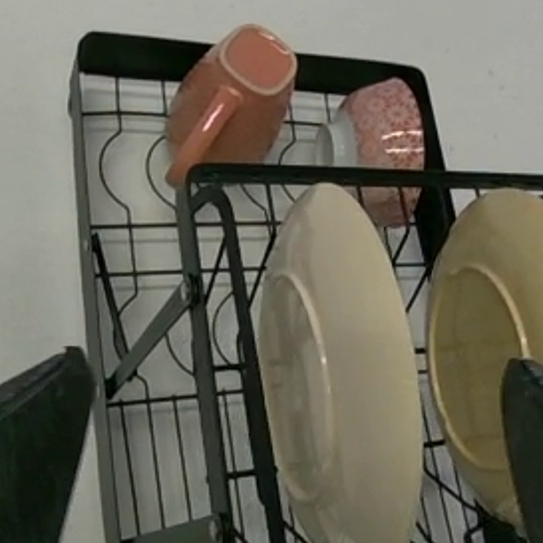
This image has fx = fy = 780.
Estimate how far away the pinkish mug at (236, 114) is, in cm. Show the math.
Physical span ≈ 7.4 cm
Edges: (181, 87), (277, 135)
Span in the image = √((277 − 181)² + (135 − 87)²) = 107 px
Depth = focal length × physical span / span in the image = 780 × 7.4 / 107 = 53.9 cm
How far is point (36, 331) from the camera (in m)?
0.522
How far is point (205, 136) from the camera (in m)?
0.510
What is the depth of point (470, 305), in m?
0.337
